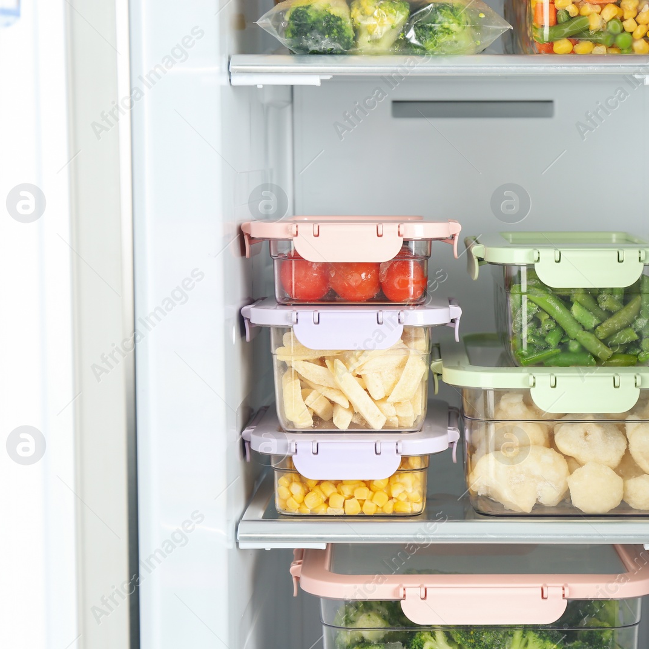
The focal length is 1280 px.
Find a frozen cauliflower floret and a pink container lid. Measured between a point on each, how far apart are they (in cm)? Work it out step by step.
Frozen cauliflower floret: at (522, 479), depth ~ 76.6 cm
Pink container lid: at (478, 579), depth ~ 77.7 cm
Offset across the image ~ 6.8 cm
Depth offset = 77.7 - 76.6 = 1.1 cm
Straight-line distance = sqrt(offset across the image**2 + depth offset**2) = sqrt(6.8**2 + 1.1**2) = 6.9 cm
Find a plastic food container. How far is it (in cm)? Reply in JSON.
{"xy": [578, 432], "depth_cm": 76.7}
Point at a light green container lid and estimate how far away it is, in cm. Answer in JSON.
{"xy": [570, 380], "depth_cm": 75.5}
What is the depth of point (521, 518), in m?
0.769
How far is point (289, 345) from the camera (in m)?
0.775
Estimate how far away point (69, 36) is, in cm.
65.0
